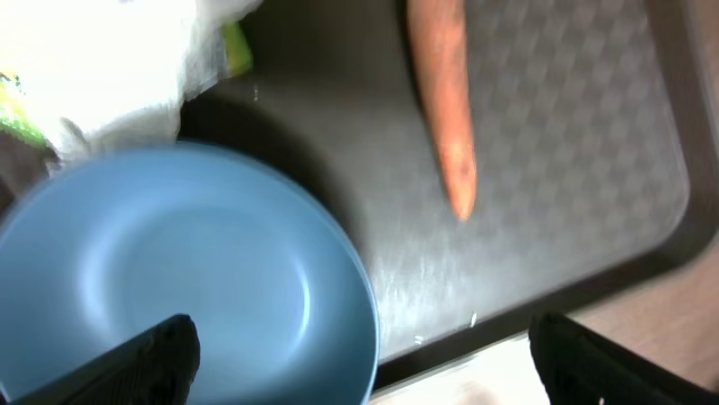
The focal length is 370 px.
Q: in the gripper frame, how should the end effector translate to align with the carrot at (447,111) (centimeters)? 4.6 centimetres right, 3.1 centimetres up
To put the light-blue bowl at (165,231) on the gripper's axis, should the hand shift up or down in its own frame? down
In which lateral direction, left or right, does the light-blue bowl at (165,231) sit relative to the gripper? left
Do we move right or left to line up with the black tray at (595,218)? right
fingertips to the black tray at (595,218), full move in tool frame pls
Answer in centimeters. 14.9 centimetres right, 3.8 centimetres down, 13.2 centimetres forward
